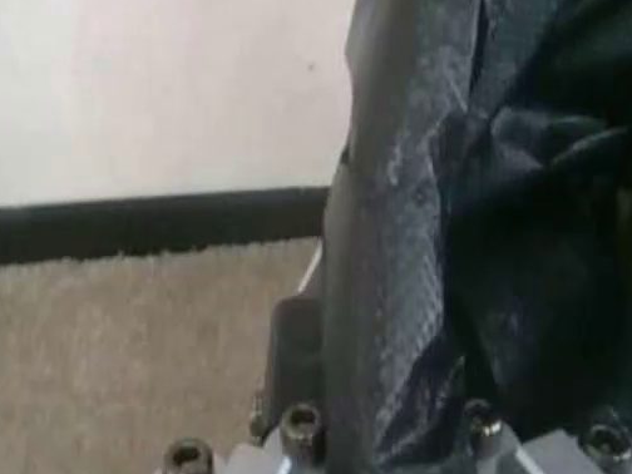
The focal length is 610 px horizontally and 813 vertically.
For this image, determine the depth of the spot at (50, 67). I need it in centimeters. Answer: Its depth is about 44.2cm.
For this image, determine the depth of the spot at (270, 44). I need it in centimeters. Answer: Its depth is about 47.9cm.
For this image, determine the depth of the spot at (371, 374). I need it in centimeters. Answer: Its depth is about 9.7cm.
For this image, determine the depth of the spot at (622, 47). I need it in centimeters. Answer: Its depth is about 15.1cm.
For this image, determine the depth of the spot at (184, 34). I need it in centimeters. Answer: Its depth is about 45.4cm.
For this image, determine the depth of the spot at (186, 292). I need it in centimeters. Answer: Its depth is about 57.9cm.
